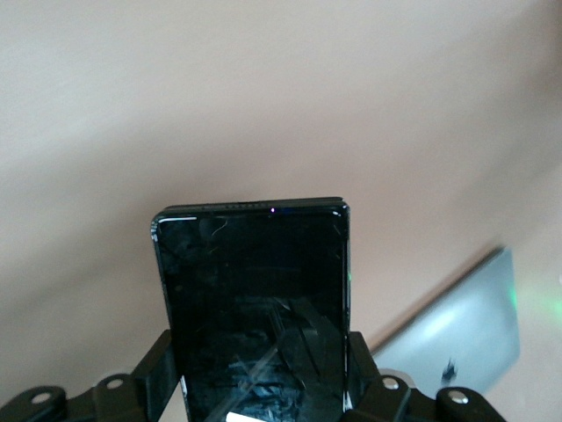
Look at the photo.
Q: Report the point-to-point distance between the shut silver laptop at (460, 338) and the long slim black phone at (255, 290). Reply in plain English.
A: The long slim black phone at (255, 290) lies at a distance from the shut silver laptop at (460, 338) of about 42.3 centimeters.
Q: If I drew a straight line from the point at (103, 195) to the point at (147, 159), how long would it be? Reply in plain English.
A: The estimated distance from the point at (147, 159) to the point at (103, 195) is 3.7 centimeters.
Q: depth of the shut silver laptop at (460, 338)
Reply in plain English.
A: From the lens, the shut silver laptop at (460, 338) is about 45.0 centimeters away.
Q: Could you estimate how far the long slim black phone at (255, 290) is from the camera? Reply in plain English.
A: Looking through the camera, the long slim black phone at (255, 290) is about 13.3 centimeters away.
